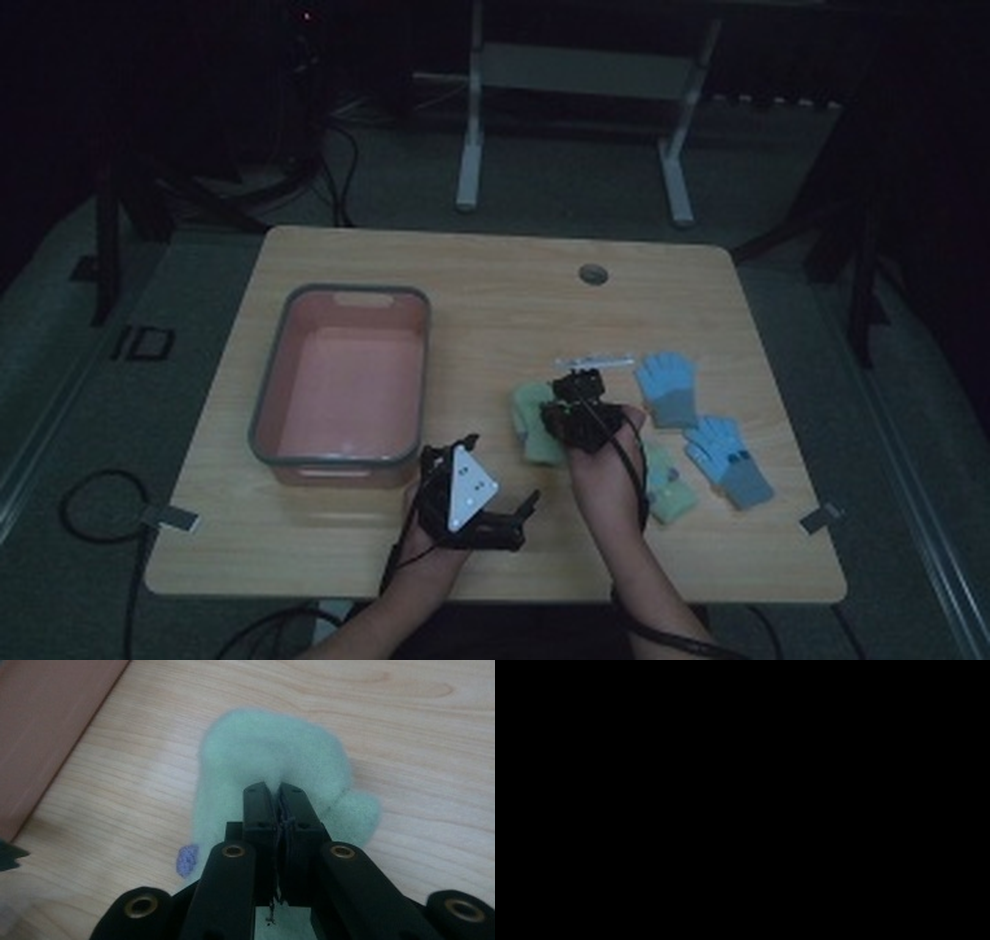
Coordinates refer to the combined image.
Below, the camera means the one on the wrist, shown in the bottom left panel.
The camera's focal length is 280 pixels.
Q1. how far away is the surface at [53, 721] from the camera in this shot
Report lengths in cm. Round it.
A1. About 18 cm

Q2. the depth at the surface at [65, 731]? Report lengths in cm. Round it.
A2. About 19 cm

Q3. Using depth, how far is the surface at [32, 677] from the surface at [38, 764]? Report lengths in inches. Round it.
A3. About 2 in

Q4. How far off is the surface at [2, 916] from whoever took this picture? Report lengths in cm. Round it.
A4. About 17 cm

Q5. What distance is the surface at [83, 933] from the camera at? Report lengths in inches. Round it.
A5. About 6 in

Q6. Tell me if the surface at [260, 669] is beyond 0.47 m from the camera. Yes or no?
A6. No

